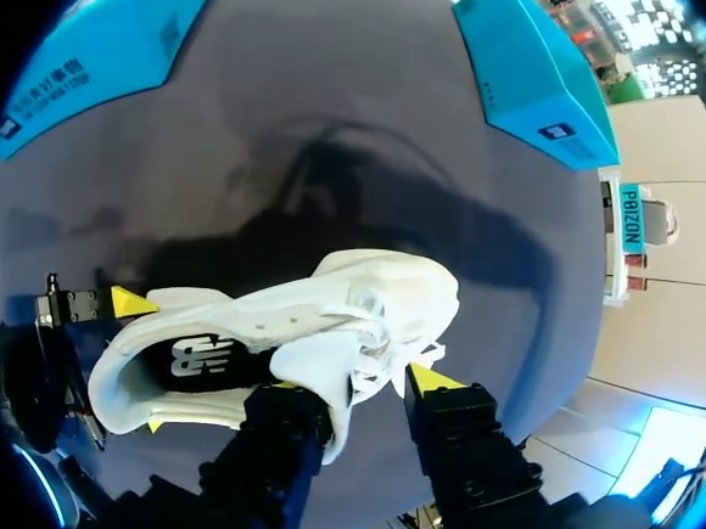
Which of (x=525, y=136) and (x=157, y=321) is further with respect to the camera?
(x=525, y=136)

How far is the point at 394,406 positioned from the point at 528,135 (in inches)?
17.56

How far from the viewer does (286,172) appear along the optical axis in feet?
0.688

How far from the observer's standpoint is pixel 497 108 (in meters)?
0.269

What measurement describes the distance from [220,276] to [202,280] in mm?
17

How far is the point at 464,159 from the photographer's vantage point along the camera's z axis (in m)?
0.279

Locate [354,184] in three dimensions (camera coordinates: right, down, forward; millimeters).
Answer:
(1, -75, 232)

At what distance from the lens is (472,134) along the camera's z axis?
0.930 feet

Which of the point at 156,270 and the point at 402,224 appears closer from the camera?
the point at 156,270

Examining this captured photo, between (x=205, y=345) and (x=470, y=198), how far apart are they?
12.35 inches

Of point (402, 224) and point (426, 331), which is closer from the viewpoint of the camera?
point (426, 331)

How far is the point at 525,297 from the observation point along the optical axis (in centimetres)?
33.6

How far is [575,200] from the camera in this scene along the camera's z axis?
16.28 inches

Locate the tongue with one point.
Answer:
(319, 380)

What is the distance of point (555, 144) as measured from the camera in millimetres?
306

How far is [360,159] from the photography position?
23.3 cm

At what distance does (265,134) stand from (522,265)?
0.380 metres

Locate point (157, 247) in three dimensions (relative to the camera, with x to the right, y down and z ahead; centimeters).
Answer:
(-16.9, -1.5, 17.3)
